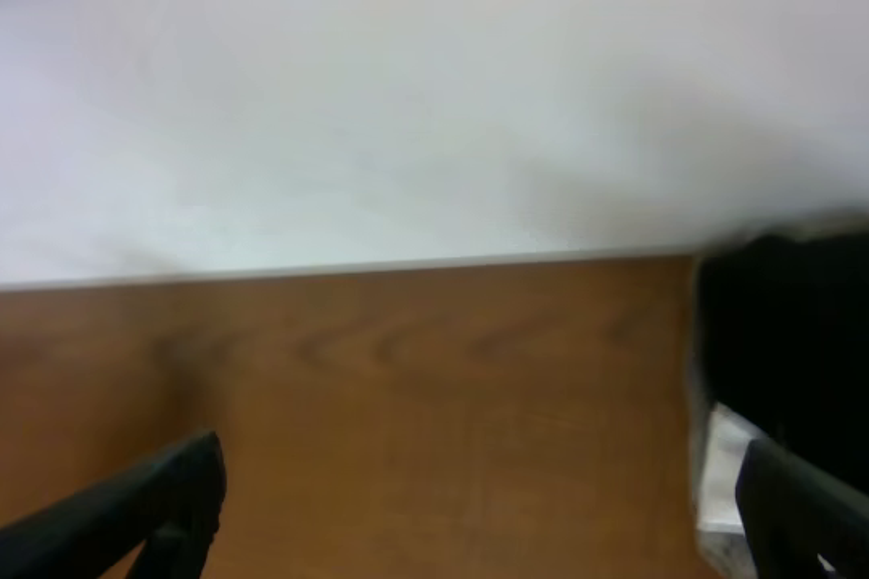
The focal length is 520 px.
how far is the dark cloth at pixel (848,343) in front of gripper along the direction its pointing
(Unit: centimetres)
21.2 centimetres along the approach axis.
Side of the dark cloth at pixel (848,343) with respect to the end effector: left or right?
Should be right.
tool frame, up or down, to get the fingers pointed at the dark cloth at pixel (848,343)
Go down.
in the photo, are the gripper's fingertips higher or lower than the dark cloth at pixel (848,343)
In the photo, the gripper's fingertips appear lower than the dark cloth at pixel (848,343).
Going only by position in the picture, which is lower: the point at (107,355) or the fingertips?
The fingertips are lower in the picture.
